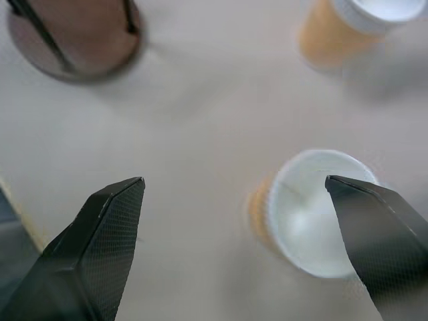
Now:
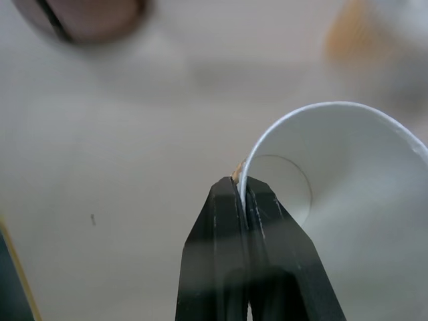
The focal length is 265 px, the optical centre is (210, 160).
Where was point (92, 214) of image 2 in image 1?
hidden
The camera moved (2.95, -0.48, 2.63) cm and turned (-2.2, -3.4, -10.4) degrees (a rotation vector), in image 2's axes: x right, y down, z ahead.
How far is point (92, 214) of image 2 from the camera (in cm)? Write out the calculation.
Match in image 1: hidden, so can't triangulate
Depth: about 18.8 cm
